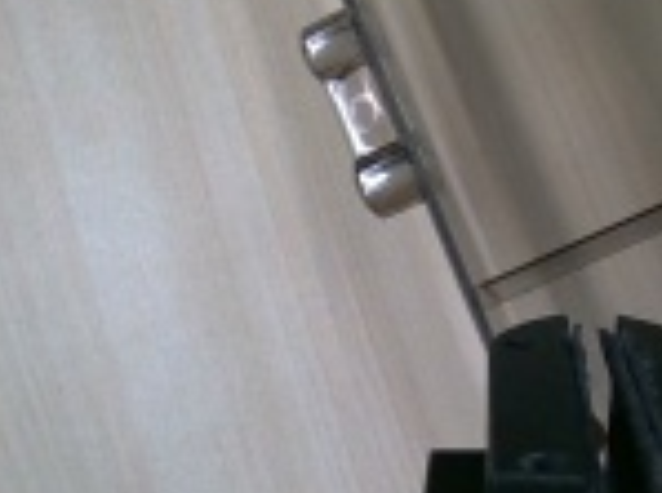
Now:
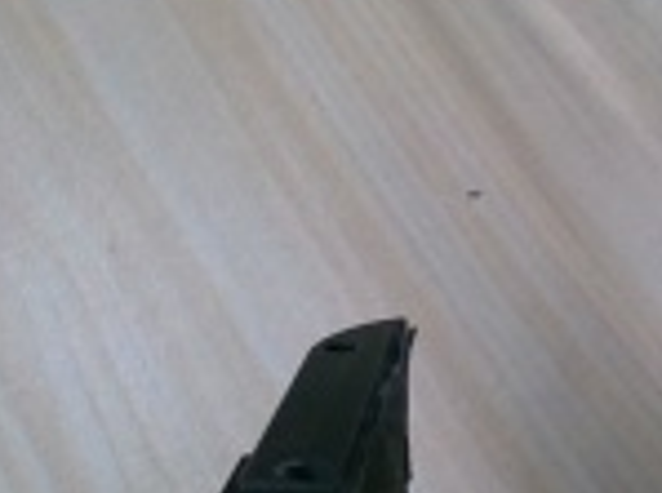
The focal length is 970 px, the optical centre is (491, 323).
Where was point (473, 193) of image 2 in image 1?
out of view
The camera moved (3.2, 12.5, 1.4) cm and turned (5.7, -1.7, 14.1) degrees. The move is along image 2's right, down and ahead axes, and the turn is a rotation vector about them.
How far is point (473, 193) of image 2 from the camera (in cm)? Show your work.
Match in image 1: out of view, so can't triangulate
Estimated depth ≈ 16.1 cm
